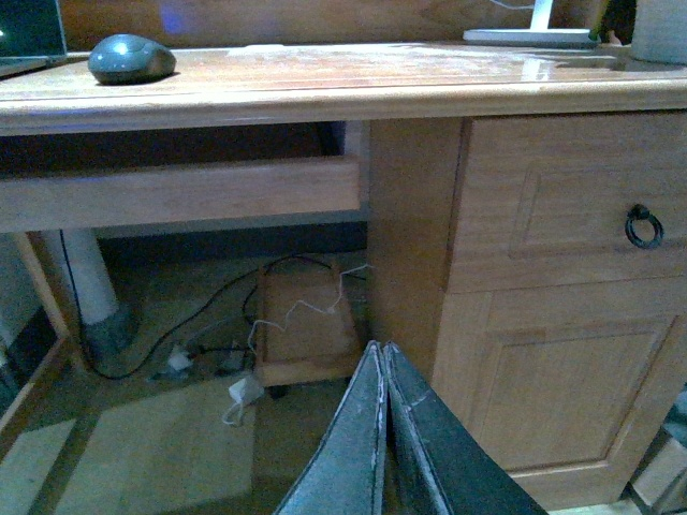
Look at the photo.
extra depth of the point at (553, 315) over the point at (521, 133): 13.4 centimeters
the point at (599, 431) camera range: 68.3 centimeters
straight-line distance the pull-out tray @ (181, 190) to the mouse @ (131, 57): 14.0 centimeters
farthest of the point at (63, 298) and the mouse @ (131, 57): the point at (63, 298)
